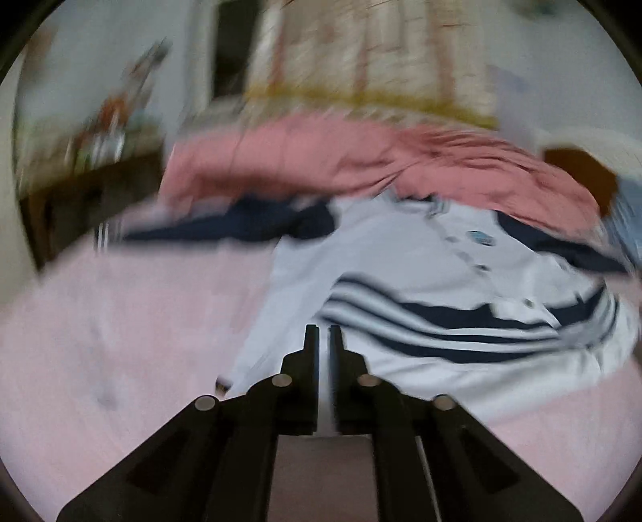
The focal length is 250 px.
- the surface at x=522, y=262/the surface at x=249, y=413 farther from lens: The surface at x=522, y=262
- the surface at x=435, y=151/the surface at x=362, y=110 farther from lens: The surface at x=362, y=110
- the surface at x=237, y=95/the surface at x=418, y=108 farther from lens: The surface at x=237, y=95
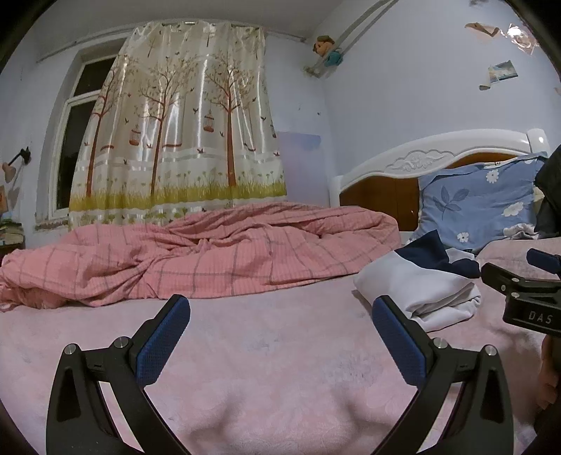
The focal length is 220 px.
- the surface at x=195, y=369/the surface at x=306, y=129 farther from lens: The surface at x=306, y=129
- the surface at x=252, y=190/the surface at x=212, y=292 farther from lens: The surface at x=252, y=190
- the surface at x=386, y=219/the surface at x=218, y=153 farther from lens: The surface at x=218, y=153
